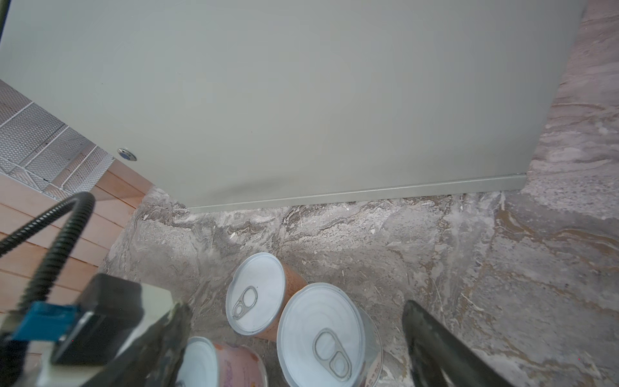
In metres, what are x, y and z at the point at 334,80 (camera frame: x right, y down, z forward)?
(0.032, -0.080, 0.170)

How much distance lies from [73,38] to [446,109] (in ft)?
1.086

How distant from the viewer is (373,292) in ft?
0.731

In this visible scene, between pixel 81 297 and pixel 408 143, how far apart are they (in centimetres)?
25.2

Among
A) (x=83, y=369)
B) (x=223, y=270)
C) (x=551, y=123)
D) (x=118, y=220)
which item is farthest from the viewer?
(x=118, y=220)

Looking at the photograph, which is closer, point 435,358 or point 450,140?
point 435,358

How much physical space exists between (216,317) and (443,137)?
0.339 meters

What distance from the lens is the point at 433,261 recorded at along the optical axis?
0.213m

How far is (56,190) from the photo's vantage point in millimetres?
538

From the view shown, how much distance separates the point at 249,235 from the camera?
0.361m

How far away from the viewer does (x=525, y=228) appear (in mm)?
192

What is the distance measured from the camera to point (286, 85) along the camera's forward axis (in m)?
0.184

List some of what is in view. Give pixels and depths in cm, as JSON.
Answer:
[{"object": "orange-sided can", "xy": [258, 294], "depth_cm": 22.0}, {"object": "silver-sided can", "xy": [321, 334], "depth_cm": 17.0}]

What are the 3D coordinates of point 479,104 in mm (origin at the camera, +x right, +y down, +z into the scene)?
(136, -58, 158)

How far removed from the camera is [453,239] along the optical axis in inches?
8.44

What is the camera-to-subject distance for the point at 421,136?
191 millimetres

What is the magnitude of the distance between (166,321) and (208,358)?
0.127m

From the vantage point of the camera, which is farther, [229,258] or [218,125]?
[229,258]
